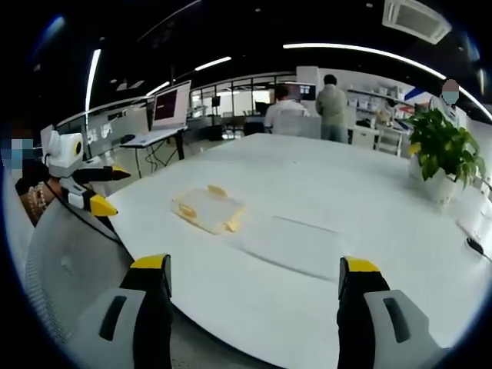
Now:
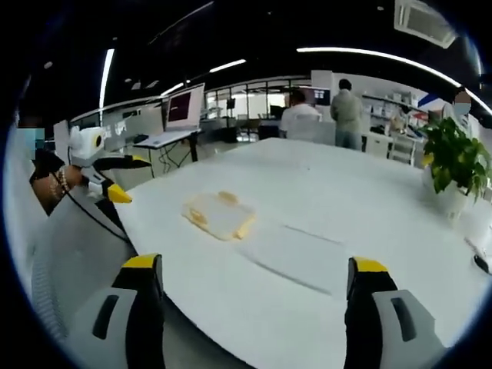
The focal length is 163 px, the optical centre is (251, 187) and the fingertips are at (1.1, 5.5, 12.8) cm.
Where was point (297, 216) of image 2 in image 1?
[287, 207]
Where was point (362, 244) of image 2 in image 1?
[354, 231]
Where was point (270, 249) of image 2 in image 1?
[262, 240]
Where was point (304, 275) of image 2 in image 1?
[299, 263]
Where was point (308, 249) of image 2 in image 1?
[301, 238]
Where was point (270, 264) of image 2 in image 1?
[265, 254]
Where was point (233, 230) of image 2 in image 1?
[224, 223]
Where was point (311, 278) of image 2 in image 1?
[307, 266]
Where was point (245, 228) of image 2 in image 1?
[235, 221]
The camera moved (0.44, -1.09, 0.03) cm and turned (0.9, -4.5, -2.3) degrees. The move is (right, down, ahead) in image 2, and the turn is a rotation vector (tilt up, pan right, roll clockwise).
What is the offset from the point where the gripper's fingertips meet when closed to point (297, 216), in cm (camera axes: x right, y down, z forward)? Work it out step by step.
Match in image 1: (287, 207)
Lens distortion: small
Without the rotation = (287, 207) rotated by (-0.9, 4.5, 2.3) degrees = (300, 212)
Disparity in y = 212 − 216 = -4 px, too small to triangulate
Estimated depth ≈ 35.3 cm
Right of the camera ≈ 10.5 cm
Down from the camera ≈ 6.6 cm
Offset = (right, down, depth) − fingertips = (10.5, 6.6, 35.3) − (1.1, 5.5, 12.8) = (9.4, 1.1, 22.5) cm
Would the fingertips close on that exact spot? no
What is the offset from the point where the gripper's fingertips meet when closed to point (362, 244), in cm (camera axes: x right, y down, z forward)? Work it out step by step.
Match in image 1: (354, 231)
Lens distortion: too large to triangulate
Estimated depth ≈ 25.1 cm
Right of the camera ≈ 21.8 cm
Down from the camera ≈ 11.2 cm
Offset = (right, down, depth) − fingertips = (21.8, 11.2, 25.1) − (1.1, 5.5, 12.8) = (20.7, 5.7, 12.3) cm
Would the fingertips close on that exact spot? no
